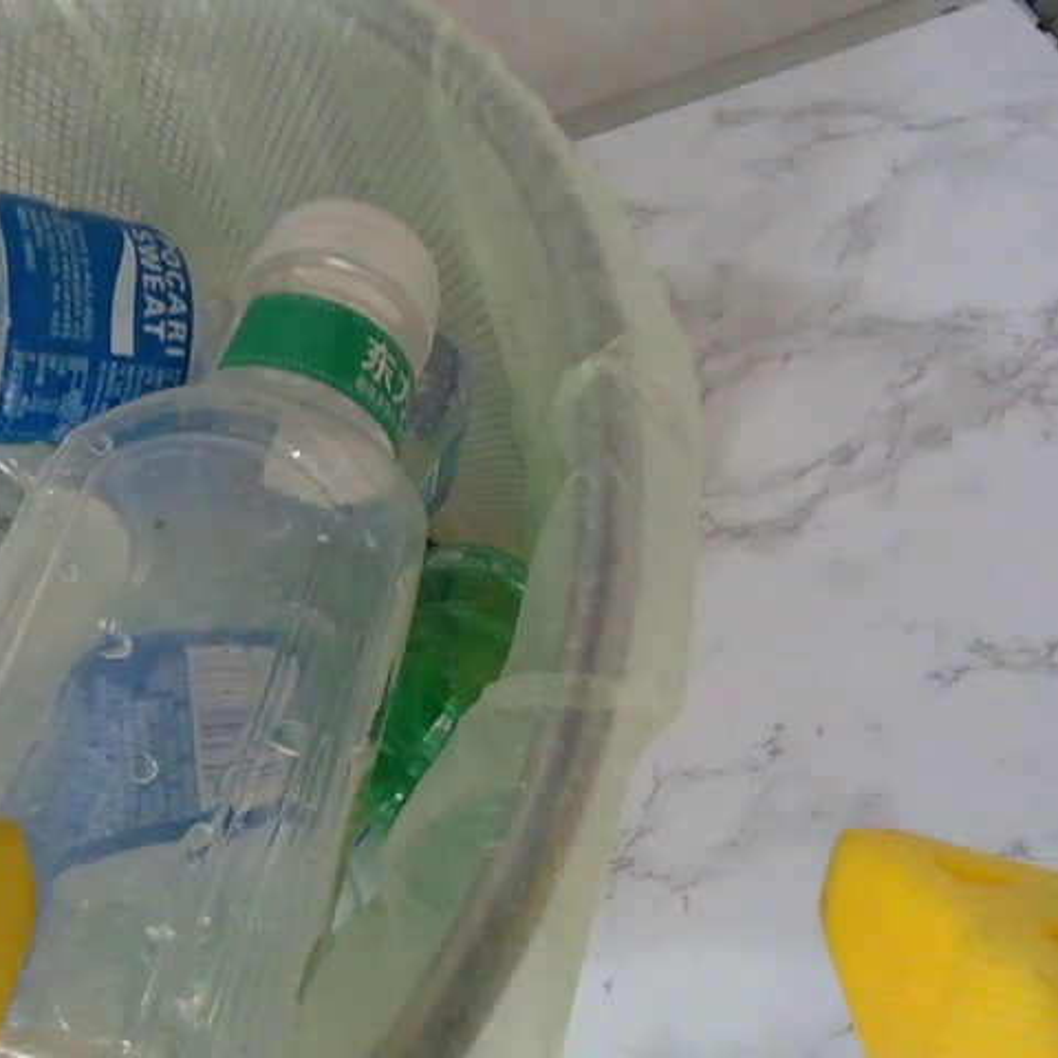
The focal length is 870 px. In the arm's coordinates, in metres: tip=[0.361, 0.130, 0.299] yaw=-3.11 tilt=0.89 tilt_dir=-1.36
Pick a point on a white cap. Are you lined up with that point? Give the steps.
White cap: pixel (351, 252)
Where the gripper would land if lowered straight down: (432, 872)
Error right in the picture: about -0.021 m
Error up in the picture: about 0.116 m
Picture right, in the arm's axes = (cos(yaw), sin(yaw)) = (cos(-3.11), sin(-3.11)) = (-1.000, -0.032)
Picture up, in the arm's axes = (-sin(yaw), cos(yaw)) = (0.032, -1.000)
Move = error right * picture right + error up * picture up = -0.021 * (-1.000, -0.032) + 0.116 * (0.032, -1.000) = (0.025, -0.115) m
New position = tip + move = (0.361, 0.130) + (0.025, -0.115) = (0.386, 0.015) m
Length of the move = sqrt(0.025^2 + (-0.115)^2) = 0.118 m
Lined up (within 0.02 m)? 0.118 >= 0.02, so no
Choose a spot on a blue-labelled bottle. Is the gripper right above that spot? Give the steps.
Blue-labelled bottle: pixel (51, 320)
Where the gripper would land if lowered straight down: (432, 872)
Error right in the picture: about -0.099 m
Error up in the picture: about 0.125 m
Picture right, in the arm's axes = (cos(yaw), sin(yaw)) = (cos(-3.11), sin(-3.11)) = (-1.000, -0.032)
Picture up, in the arm's axes = (-sin(yaw), cos(yaw)) = (0.032, -1.000)
Move = error right * picture right + error up * picture up = -0.099 * (-1.000, -0.032) + 0.125 * (0.032, -1.000) = (0.103, -0.122) m
New position = tip + move = (0.361, 0.130) + (0.103, -0.122) = (0.464, 0.008) m
Length of the move = sqrt(0.103^2 + (-0.122)^2) = 0.160 m
Lined up (within 0.02 m)? 0.160 >= 0.02, so no
